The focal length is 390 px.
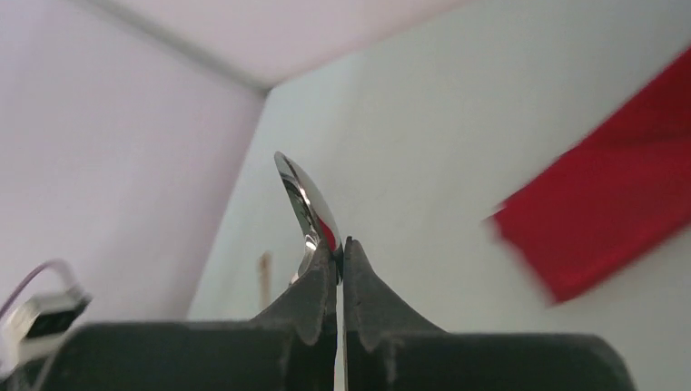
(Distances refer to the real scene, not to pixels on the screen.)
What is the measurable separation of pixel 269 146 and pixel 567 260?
64.3 centimetres

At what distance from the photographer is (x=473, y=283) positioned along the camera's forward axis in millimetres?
326

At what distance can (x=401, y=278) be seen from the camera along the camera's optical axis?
392mm

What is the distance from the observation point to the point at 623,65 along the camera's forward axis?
0.292 meters

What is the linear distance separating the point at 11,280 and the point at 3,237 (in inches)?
3.37

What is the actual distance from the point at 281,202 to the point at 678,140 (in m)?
0.534

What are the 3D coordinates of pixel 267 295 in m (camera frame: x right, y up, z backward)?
(-0.120, -0.153, -0.596)

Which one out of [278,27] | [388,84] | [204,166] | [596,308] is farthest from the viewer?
[204,166]

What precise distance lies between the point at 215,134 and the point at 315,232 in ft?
2.826

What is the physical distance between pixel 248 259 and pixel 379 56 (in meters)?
0.405

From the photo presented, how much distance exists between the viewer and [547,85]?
0.338 meters

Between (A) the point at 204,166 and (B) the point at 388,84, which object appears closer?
(B) the point at 388,84

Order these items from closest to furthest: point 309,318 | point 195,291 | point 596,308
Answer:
1. point 309,318
2. point 596,308
3. point 195,291

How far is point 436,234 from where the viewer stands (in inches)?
14.81

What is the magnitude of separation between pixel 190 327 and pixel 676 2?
1.249 feet

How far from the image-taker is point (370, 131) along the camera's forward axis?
53.1 centimetres

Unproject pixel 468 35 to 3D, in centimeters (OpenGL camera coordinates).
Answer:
(13.9, 18.0, -44.2)

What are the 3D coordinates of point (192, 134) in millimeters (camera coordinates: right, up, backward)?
(-354, 140, -902)

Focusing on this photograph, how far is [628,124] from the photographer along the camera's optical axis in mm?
257

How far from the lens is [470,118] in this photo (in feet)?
1.296

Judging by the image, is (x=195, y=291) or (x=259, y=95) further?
(x=259, y=95)

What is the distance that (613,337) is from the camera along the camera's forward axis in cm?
23.7

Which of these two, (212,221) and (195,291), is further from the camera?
(212,221)
